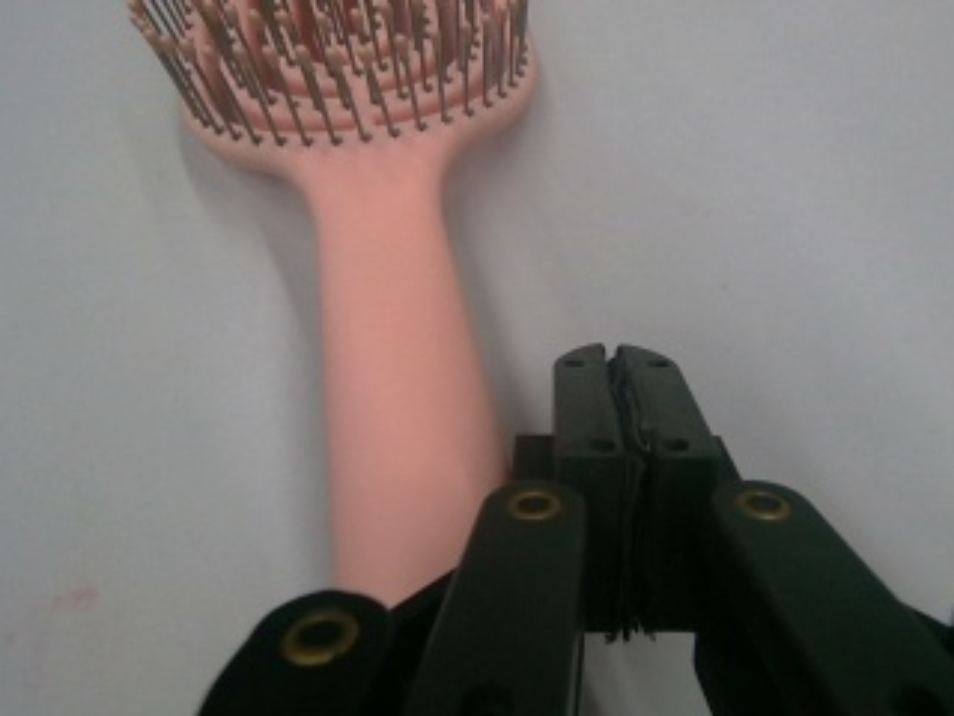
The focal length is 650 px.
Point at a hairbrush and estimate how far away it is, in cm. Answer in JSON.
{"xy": [341, 93], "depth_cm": 11.5}
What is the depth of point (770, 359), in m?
0.119
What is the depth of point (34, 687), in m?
0.093
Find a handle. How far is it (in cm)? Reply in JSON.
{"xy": [412, 422], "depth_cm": 8.7}
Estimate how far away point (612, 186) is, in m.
0.133
